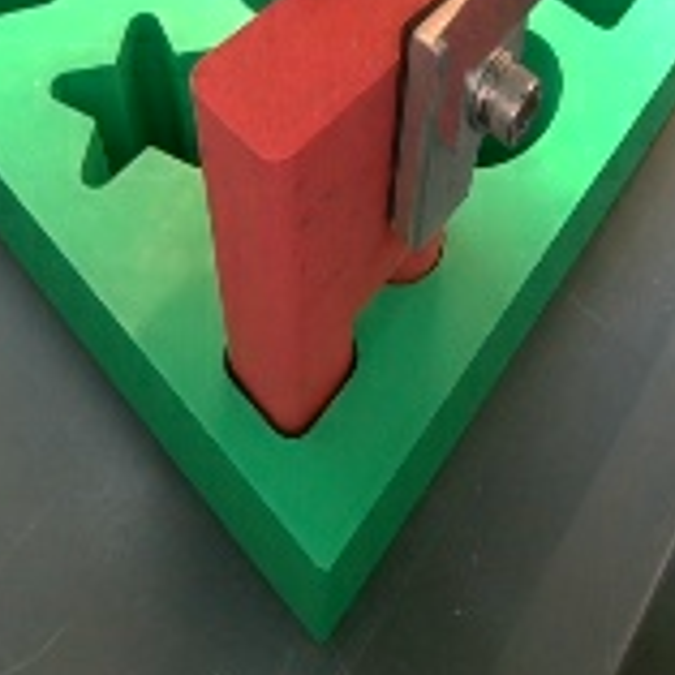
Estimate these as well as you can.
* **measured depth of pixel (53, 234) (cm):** 17.7
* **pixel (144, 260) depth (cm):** 17.4
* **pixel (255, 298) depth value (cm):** 13.4
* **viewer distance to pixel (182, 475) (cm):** 20.4
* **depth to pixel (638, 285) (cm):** 23.8
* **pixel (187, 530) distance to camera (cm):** 19.7
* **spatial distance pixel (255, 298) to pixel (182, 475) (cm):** 8.4
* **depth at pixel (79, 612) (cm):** 18.7
